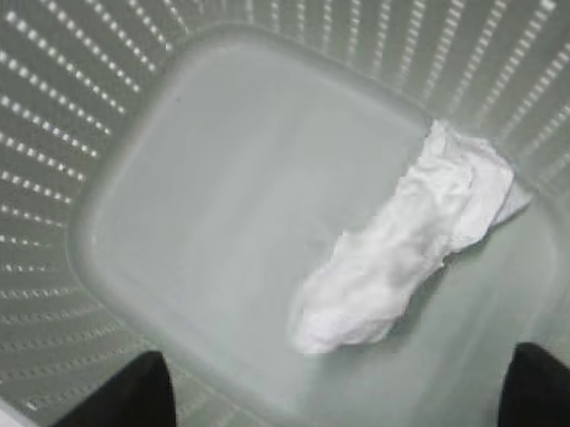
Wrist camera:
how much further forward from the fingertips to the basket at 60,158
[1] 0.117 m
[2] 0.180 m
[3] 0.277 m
1
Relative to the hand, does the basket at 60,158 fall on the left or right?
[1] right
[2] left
2
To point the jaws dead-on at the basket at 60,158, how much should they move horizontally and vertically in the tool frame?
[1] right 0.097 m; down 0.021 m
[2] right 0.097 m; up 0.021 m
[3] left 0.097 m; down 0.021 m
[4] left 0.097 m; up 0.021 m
4
